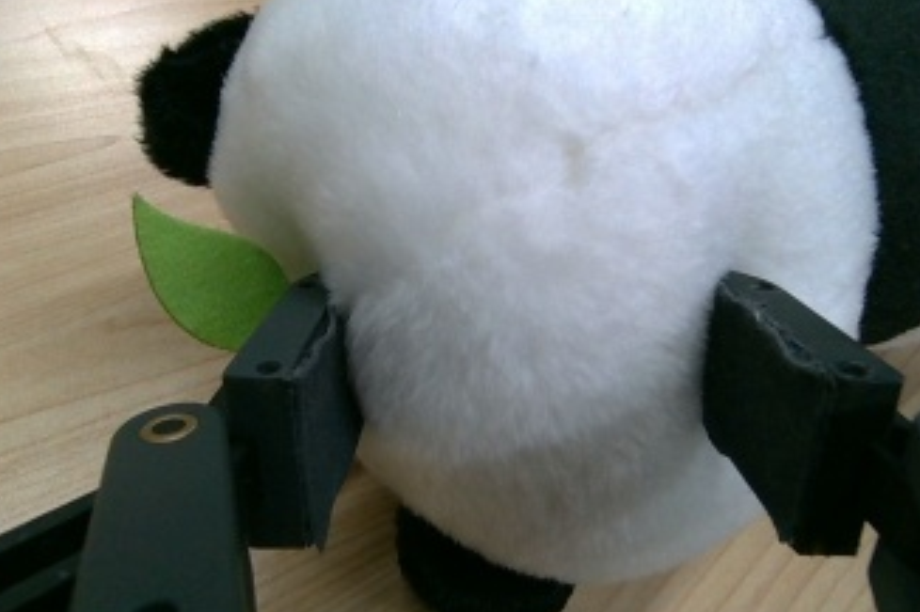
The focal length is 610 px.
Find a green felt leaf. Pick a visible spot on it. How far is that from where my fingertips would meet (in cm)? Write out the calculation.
Where the fingertips would meet: at (517, 345), depth ≈ 11.4 cm
Green felt leaf: at (207, 269), depth ≈ 11.9 cm
Forward = object depth − fingertip depth = 11.9 − 11.4 = 0.5 cm
Right of the fingertips ≈ -6.0 cm
Down from the fingertips ≈ -1.4 cm
Distance = √(forward² + right² + down²) = √(0.5² + (-6.0)² + (-1.4)²) = 6.2 cm
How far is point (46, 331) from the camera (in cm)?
13.9
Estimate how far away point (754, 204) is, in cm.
10.1
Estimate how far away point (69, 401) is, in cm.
13.2
